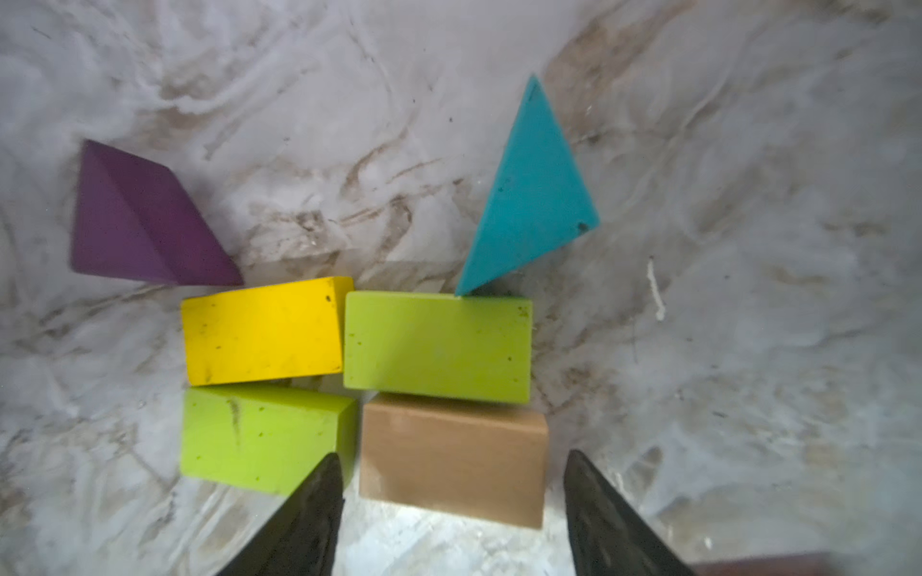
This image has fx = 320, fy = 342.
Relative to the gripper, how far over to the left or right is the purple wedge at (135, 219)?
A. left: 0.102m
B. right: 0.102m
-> A
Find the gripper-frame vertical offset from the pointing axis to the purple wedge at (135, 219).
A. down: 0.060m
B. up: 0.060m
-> B
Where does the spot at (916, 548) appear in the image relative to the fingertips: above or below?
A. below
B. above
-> A
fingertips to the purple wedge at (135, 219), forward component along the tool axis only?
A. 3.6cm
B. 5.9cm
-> A
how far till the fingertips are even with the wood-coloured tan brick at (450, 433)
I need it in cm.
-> 0.5cm
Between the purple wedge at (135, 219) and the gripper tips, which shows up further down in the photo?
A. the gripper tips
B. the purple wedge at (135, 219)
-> A
